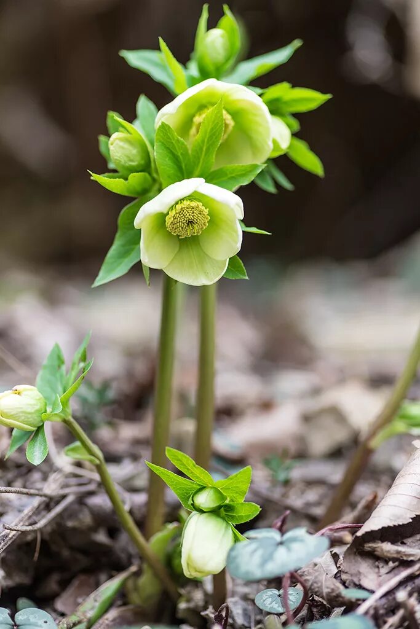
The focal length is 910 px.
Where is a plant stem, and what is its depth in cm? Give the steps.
Position in the image: (162, 404)
Edges: (149, 536), (170, 278)
Size in pixels = √((170 - 149)² + (536 - 278)²) = 259 px
True size ≈ 14.3 cm
Depth = focal length × true size / size in pixels = 910 × 14.3 / 259 = 50.2 cm
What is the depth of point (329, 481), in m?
0.628
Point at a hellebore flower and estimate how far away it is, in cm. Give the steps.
Position in the image: (235, 118)
Edges: (174, 100), (272, 140)
Size in pixels = √((272 - 174)² + (140 - 100)²) = 106 px
True size ≈ 5.5 cm
Depth = focal length × true size / size in pixels = 910 × 5.5 / 106 = 47.2 cm
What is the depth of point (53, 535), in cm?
52.7
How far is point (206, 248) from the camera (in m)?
0.455
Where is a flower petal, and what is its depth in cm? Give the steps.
Position in the image: (167, 199)
Edges: (134, 220), (201, 177)
Size in pixels = √((201 - 134)² + (220 - 177)²) = 80 px
True size ≈ 3.8 cm
Depth = focal length × true size / size in pixels = 910 × 3.8 / 80 = 43.2 cm
